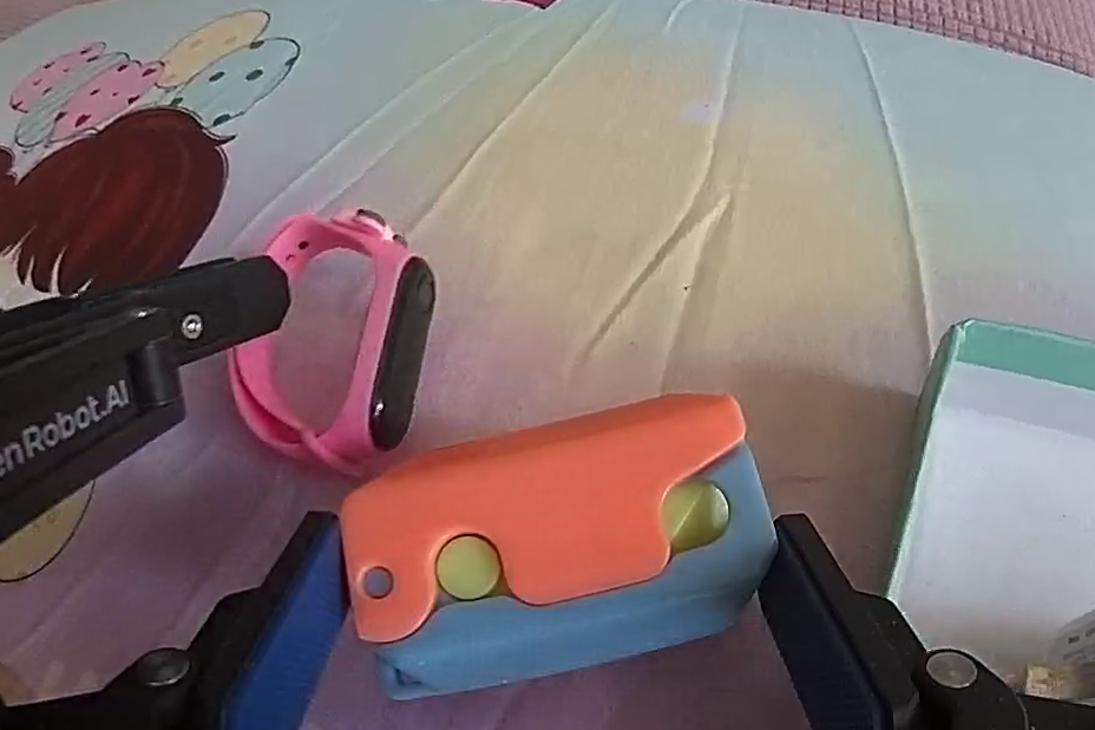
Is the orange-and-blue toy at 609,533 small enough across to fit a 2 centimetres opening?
No.
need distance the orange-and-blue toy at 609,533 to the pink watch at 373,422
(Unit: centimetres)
Roughly 6.0 centimetres.
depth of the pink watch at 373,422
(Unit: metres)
Roughly 0.147 metres.
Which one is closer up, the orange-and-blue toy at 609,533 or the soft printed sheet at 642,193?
The orange-and-blue toy.
